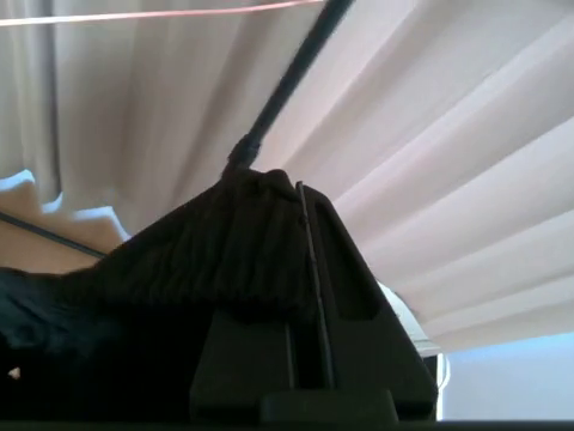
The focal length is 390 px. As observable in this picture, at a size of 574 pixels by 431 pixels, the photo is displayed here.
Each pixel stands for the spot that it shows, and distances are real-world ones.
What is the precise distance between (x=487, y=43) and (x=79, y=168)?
0.929 meters

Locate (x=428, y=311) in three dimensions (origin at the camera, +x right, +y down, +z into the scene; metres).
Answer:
(0.435, 0.297, 1.235)

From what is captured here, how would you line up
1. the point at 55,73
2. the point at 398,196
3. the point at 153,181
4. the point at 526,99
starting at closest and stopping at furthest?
1. the point at 526,99
2. the point at 55,73
3. the point at 398,196
4. the point at 153,181

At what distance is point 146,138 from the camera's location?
0.846 m

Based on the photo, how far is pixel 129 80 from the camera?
76.4 centimetres

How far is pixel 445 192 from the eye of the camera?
2.525 ft

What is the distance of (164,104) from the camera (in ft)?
2.477

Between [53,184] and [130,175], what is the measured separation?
26.9 cm

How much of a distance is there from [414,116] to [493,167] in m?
0.175

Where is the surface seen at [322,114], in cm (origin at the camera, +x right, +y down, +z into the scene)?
(6.7, -19.7, 76.6)

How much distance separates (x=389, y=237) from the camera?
942mm

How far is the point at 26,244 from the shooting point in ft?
3.611

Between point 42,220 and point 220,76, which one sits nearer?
point 220,76

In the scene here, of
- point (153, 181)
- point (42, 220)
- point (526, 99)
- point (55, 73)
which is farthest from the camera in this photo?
point (42, 220)

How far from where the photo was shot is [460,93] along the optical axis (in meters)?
0.587

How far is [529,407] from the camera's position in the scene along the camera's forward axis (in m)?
1.113

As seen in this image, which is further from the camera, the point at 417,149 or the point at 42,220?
the point at 42,220

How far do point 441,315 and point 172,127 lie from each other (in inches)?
37.83

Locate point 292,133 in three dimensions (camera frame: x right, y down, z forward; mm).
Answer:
(10, -169, 805)

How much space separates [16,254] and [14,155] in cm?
28.9

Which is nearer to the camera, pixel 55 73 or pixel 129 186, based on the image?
pixel 55 73

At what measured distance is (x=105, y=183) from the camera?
1.094 meters
